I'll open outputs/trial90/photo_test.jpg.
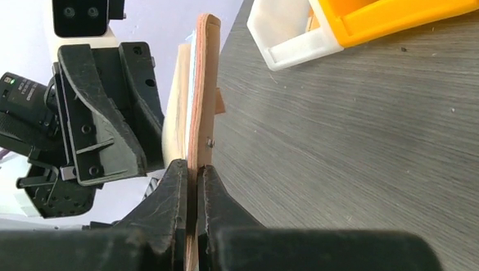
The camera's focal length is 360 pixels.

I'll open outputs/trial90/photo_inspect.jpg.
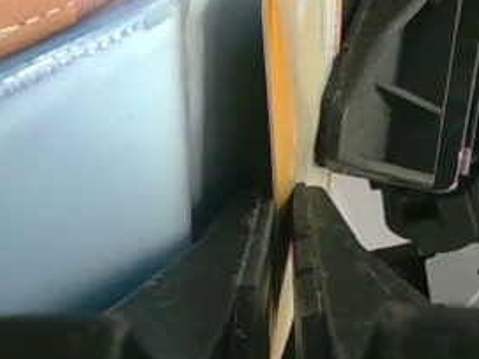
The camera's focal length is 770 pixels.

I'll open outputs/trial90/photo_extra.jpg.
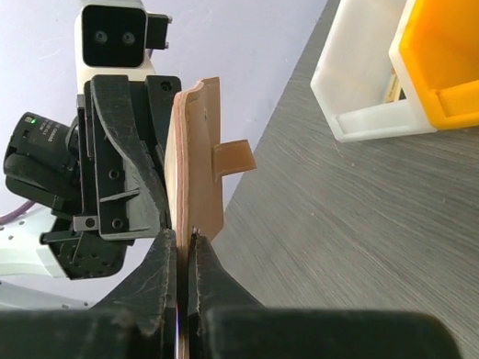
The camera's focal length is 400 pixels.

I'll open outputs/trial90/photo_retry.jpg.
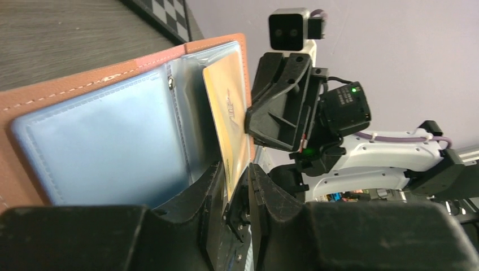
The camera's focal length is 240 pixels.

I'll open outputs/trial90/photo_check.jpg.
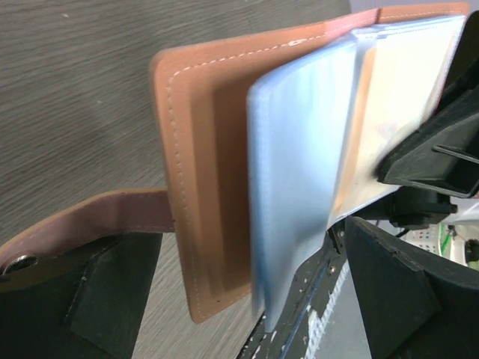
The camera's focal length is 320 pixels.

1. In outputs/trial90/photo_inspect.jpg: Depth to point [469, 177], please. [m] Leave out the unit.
0.354
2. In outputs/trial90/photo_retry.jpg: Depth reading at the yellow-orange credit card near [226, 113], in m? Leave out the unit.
0.146
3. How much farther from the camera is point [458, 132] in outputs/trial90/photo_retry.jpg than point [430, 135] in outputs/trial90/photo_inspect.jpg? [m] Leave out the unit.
0.467
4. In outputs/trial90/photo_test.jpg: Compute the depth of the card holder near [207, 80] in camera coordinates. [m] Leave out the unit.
0.123
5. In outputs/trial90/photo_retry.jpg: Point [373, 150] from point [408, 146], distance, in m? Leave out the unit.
0.065
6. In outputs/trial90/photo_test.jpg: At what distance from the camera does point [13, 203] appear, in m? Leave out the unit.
0.348
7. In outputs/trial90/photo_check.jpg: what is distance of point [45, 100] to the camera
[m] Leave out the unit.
0.190
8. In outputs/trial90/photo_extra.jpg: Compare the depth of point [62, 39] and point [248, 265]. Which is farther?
point [62, 39]
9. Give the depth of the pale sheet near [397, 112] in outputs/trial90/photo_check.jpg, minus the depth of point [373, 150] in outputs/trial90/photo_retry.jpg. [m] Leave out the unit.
-0.252
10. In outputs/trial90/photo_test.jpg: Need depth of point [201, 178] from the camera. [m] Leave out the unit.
0.120
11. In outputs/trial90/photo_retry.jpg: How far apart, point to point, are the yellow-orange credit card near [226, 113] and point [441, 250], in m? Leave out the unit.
0.124
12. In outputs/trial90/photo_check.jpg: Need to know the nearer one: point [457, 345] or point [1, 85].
point [457, 345]
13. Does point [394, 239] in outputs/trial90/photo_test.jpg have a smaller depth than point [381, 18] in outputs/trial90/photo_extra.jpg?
yes
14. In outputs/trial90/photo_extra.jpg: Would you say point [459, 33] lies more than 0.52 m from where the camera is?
no
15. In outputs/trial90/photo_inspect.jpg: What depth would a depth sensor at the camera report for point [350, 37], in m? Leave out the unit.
0.197
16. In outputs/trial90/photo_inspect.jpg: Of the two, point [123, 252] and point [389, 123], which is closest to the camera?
point [123, 252]
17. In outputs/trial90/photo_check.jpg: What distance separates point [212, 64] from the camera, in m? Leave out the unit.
0.073
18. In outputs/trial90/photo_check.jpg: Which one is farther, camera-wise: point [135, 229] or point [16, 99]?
point [16, 99]
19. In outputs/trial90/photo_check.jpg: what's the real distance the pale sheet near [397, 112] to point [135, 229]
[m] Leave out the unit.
0.118
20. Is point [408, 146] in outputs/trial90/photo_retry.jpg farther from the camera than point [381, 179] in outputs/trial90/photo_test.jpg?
yes
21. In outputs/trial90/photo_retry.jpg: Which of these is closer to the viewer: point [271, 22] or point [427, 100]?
point [271, 22]
